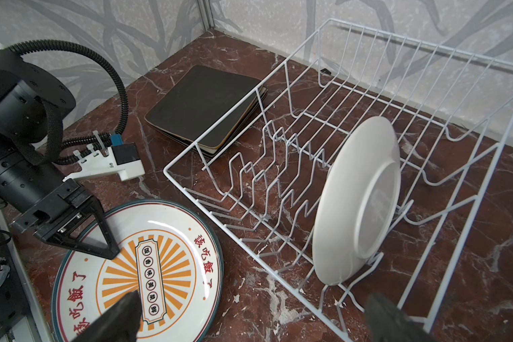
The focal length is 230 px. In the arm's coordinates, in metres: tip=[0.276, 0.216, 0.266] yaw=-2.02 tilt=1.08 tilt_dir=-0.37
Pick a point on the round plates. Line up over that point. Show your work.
Round plates: at (141, 270)
Where the gripper would land: (273, 329)
Error right in the picture ≈ -0.194 m
Error up in the picture ≈ 0.072 m
Picture right, in the arm's axes = (cos(yaw), sin(yaw)) = (cos(-2.02), sin(-2.02)) = (-0.434, -0.901)
Picture up, in the arm's axes = (-sin(yaw), cos(yaw)) = (0.901, -0.434)
Move = error right × picture right + error up × picture up = -0.194 × (-0.434, -0.901) + 0.072 × (0.901, -0.434) = (0.149, 0.144) m
Goal = tip + move = (0.276, 0.216) + (0.149, 0.144) = (0.425, 0.360) m
Distance to move = √(0.149² + 0.144²) = 0.207 m
Already lined up (within 0.02 m)? 0.207 ≥ 0.02, so no
